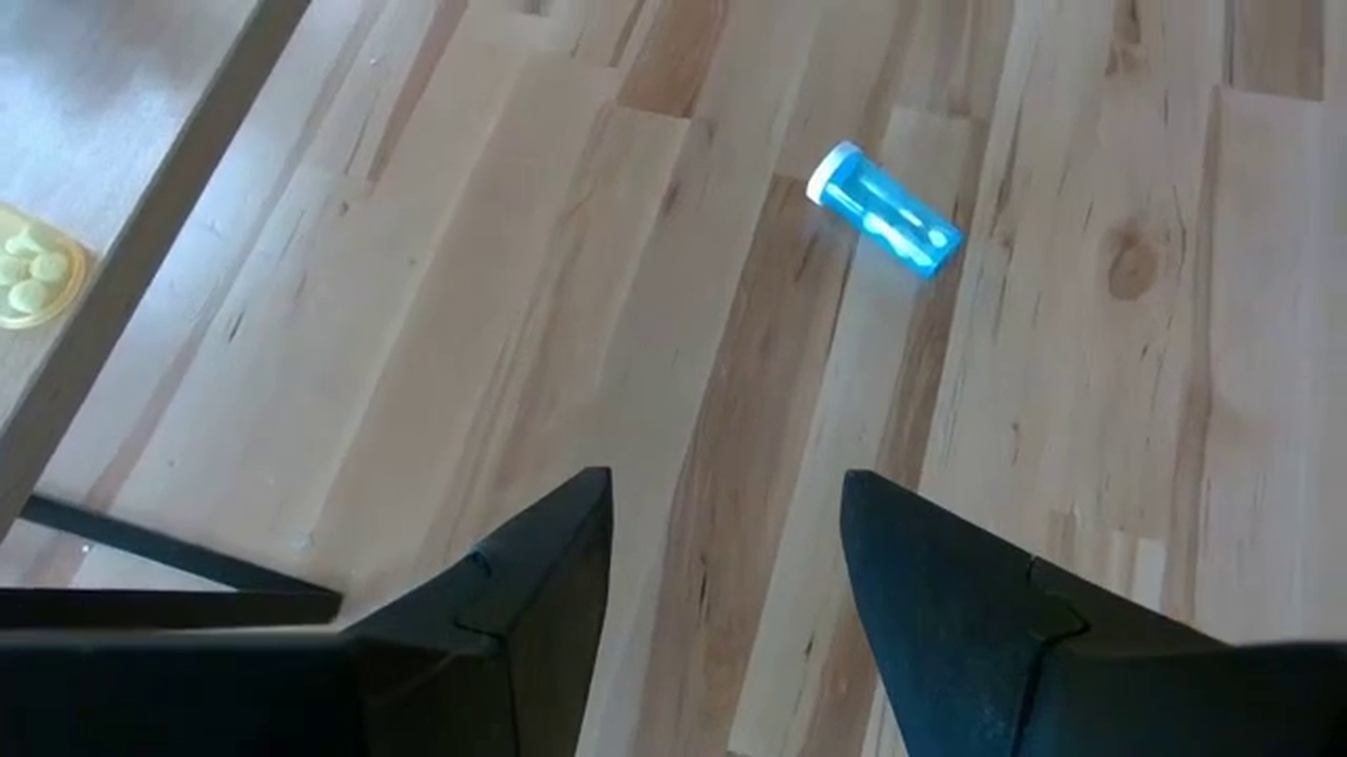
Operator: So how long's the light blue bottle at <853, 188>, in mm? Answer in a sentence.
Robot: A ruler laid along the light blue bottle at <853, 188> would read about 64 millimetres.
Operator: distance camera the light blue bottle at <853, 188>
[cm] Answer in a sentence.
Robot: Looking through the camera, the light blue bottle at <853, 188> is about 27.9 centimetres away.
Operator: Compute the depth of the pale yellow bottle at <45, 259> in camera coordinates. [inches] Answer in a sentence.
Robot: Relative to the camera, the pale yellow bottle at <45, 259> sits at a depth of 5.7 inches.
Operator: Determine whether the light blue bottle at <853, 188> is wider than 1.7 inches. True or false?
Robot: False
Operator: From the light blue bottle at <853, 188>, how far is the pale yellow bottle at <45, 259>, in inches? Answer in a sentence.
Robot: Measured in 3D, the distance from the light blue bottle at <853, 188> to the pale yellow bottle at <45, 259> is 9.9 inches.
